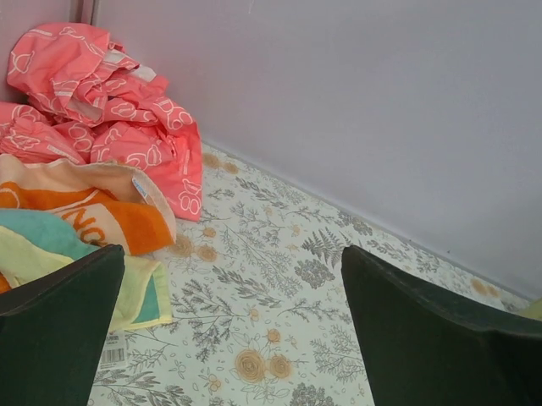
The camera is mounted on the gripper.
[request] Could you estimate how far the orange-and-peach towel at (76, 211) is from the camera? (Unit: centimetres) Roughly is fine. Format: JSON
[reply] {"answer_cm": 39}
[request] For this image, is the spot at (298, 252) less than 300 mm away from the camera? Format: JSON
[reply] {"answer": false}
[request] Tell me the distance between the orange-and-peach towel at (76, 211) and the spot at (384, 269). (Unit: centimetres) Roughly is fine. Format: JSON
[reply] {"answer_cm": 37}
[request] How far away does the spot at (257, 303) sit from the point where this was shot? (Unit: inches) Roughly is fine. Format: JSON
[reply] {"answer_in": 20}
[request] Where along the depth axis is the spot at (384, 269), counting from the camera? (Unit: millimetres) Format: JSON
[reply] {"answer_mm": 117}
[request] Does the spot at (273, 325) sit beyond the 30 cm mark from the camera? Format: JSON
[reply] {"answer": true}
